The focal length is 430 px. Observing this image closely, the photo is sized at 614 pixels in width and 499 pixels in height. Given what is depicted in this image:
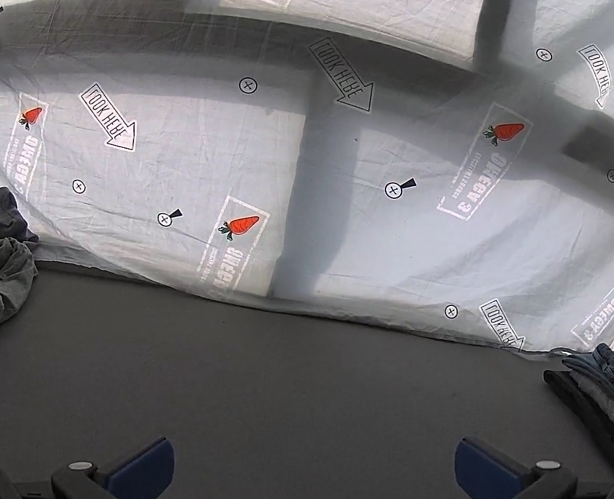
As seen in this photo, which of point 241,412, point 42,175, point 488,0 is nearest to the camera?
point 241,412

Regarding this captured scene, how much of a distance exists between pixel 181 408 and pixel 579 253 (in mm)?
790

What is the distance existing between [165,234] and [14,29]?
0.554m

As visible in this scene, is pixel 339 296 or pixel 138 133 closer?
pixel 138 133

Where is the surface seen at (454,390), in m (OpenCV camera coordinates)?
(0.245, 0.226, 0.650)

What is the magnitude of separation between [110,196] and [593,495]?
0.821 metres

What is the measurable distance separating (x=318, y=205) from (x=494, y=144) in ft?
1.064

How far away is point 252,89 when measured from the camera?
2.203 ft

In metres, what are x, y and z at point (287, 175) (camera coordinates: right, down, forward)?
(-0.033, -0.127, 0.721)

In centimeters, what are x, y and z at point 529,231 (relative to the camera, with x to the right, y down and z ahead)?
(42.6, -5.1, 75.0)

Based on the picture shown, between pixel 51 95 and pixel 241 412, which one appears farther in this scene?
pixel 51 95

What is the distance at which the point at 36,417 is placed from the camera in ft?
1.355

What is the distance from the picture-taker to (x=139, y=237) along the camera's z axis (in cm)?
77.4

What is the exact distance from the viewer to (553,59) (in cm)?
62.5

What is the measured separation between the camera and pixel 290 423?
509mm

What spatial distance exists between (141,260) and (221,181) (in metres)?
0.224

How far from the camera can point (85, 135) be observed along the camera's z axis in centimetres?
70.3

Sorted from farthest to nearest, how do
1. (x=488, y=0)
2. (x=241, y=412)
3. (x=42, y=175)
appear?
1. (x=42, y=175)
2. (x=488, y=0)
3. (x=241, y=412)

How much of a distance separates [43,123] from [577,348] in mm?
1214

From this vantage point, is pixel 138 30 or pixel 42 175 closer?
pixel 138 30

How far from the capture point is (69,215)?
2.502 feet

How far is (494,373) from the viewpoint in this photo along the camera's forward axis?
727mm

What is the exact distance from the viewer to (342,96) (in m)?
0.671
